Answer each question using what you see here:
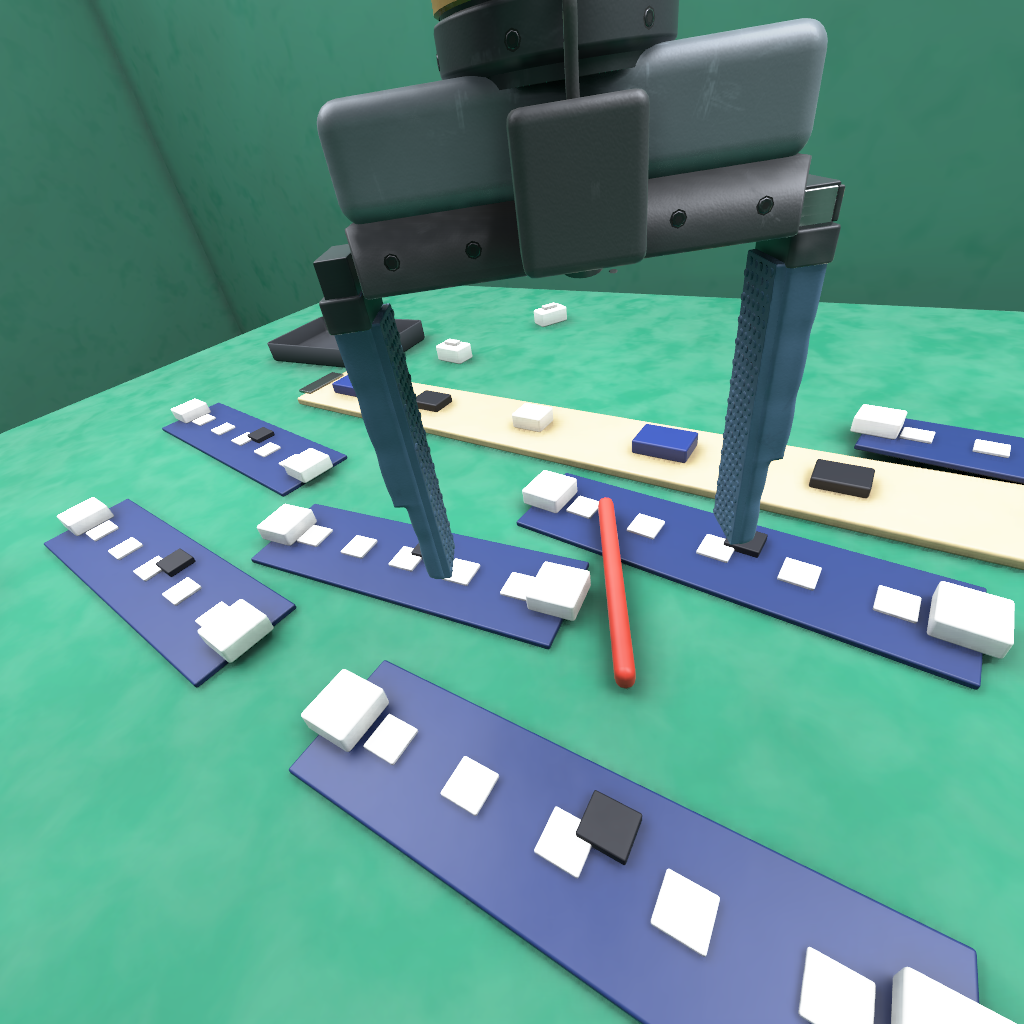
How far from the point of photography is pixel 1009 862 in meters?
0.216

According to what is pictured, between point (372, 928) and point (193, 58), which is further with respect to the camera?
point (193, 58)

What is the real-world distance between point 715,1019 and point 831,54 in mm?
945

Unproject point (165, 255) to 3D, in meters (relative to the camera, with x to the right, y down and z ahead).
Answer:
(-1.048, -0.776, 1.578)

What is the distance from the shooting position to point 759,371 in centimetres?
18.8

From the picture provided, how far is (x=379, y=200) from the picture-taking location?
141mm

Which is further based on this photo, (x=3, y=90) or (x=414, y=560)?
(x=3, y=90)

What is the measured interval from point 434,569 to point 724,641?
0.190m

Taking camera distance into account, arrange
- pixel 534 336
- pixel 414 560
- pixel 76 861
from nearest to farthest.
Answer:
pixel 76 861 → pixel 414 560 → pixel 534 336

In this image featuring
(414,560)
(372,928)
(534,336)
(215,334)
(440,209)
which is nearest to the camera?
(440,209)

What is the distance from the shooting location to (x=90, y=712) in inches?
13.33

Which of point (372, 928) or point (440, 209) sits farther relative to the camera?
point (372, 928)

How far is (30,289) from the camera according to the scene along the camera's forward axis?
135.3cm

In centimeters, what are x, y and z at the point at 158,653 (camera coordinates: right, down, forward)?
(-25.2, 10.1, 37.2)

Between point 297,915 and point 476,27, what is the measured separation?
0.327m

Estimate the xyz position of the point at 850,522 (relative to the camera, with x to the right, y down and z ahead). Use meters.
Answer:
(0.242, 0.008, 0.373)

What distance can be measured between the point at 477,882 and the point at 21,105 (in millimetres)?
1930

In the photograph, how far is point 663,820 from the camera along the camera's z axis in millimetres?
241

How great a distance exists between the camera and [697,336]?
0.698 meters

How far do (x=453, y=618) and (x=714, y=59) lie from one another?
0.306 meters

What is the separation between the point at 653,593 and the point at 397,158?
29.3cm

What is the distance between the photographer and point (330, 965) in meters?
0.219

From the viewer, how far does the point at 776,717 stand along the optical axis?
0.909 feet
